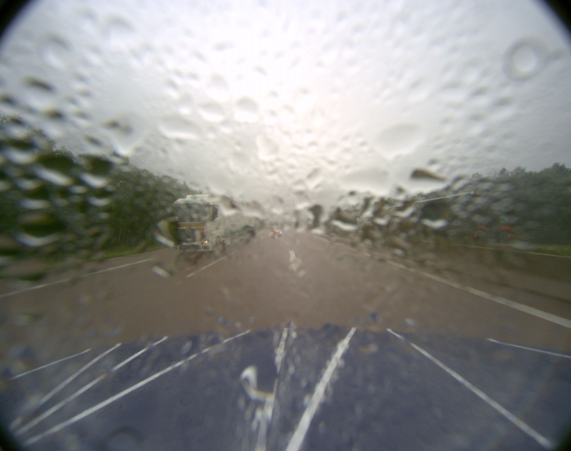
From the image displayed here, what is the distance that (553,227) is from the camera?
37.4ft

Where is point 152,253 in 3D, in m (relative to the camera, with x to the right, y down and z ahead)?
(-9.21, 1.78, 13.75)

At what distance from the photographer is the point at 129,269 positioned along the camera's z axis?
8.64m

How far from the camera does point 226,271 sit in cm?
755

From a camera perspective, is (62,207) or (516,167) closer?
(516,167)

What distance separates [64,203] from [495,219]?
137ft

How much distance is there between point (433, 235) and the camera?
1766 centimetres

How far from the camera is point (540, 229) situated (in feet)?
37.9

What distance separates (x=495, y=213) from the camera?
12.3m

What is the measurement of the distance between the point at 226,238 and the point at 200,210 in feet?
8.67

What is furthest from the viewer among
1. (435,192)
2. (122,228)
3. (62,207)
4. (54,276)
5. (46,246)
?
(435,192)

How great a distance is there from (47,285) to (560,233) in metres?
23.6

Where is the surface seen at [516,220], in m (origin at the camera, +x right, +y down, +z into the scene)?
(13.36, -0.41, 11.68)

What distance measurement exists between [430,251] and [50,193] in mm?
37559

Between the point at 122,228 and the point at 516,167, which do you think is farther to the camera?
the point at 122,228

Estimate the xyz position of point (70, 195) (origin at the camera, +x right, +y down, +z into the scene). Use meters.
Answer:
(-28.67, -4.33, 26.61)

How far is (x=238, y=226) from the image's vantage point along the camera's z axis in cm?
1881

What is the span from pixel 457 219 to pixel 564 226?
15.5 ft

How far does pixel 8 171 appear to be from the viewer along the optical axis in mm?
19920

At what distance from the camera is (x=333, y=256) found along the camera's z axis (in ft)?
34.3

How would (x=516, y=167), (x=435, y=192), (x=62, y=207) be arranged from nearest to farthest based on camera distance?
1. (x=516, y=167)
2. (x=62, y=207)
3. (x=435, y=192)

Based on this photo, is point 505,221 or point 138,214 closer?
point 505,221

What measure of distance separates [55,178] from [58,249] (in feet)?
27.0
